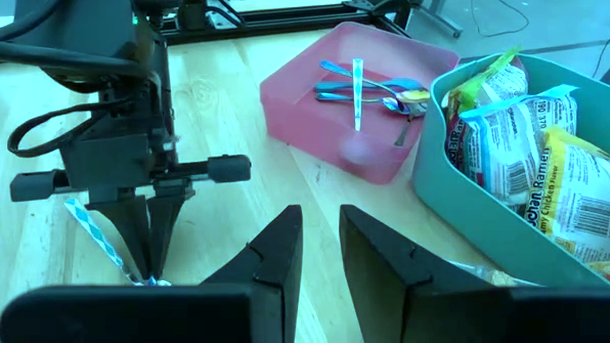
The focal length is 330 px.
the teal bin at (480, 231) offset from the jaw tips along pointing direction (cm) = 17
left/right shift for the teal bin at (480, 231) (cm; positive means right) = 17
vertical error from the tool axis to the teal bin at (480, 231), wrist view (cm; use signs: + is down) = 11
